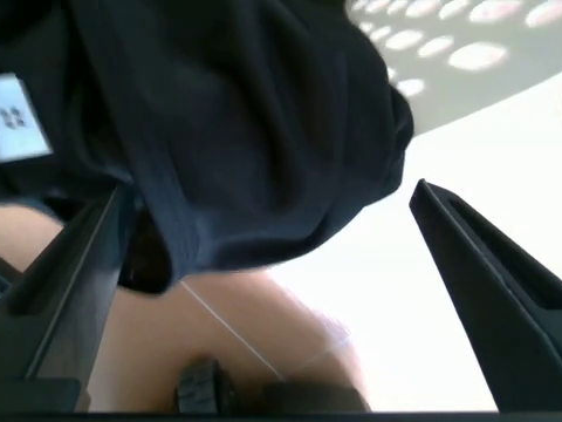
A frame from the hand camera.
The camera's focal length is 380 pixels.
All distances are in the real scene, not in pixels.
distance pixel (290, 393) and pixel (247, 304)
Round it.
~20 cm
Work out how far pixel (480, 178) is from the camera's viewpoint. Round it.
~55 cm
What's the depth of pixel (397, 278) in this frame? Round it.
~60 cm
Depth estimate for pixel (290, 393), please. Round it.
~65 cm
